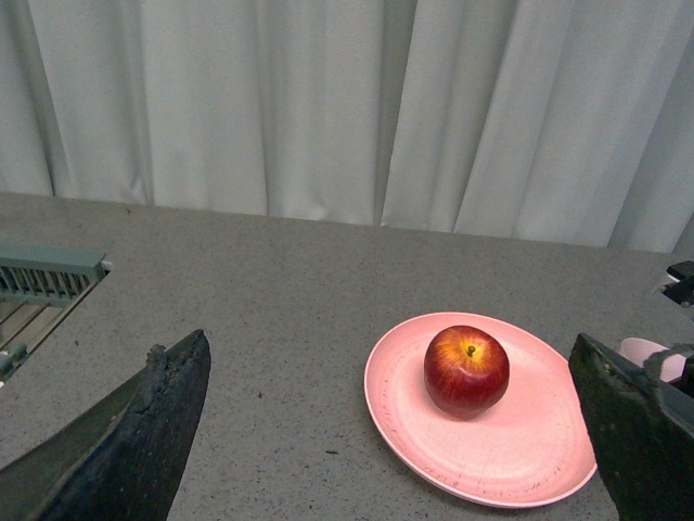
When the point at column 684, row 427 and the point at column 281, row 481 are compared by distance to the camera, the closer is the point at column 684, row 427.
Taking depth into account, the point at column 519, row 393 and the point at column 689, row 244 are 52.8 centimeters apart.
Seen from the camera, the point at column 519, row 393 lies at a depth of 44.7 centimeters.
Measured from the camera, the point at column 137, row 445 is 7.1 centimeters away.
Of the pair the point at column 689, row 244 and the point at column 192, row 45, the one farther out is the point at column 689, row 244.
